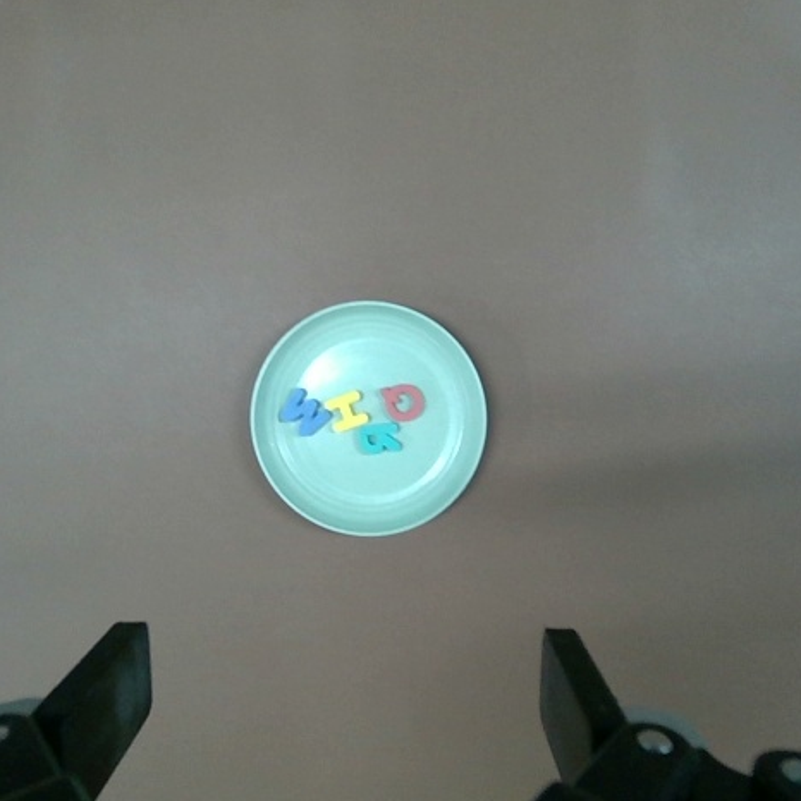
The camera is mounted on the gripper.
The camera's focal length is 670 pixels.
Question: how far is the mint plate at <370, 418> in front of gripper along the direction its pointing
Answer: 16.6 in

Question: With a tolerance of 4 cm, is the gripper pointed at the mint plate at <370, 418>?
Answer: Yes

